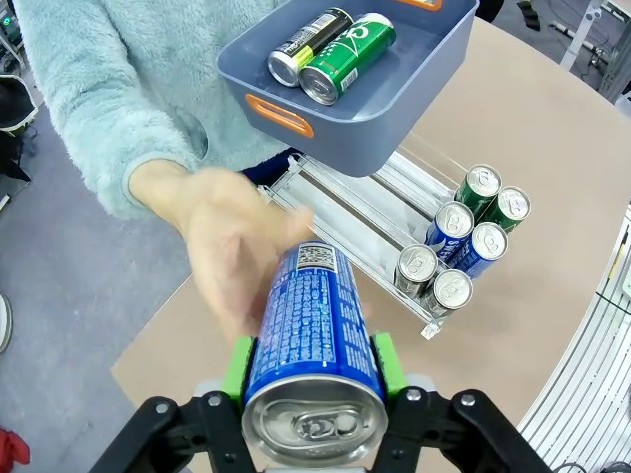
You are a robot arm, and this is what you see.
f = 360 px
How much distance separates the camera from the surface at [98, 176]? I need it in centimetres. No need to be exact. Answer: about 29 centimetres
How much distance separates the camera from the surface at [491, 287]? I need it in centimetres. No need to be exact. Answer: about 55 centimetres
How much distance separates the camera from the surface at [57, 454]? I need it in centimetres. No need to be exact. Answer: about 128 centimetres
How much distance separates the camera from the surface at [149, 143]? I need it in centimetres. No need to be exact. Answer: about 29 centimetres
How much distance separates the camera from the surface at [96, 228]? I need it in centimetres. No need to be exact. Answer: about 171 centimetres
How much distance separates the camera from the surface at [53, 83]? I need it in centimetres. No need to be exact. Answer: about 31 centimetres
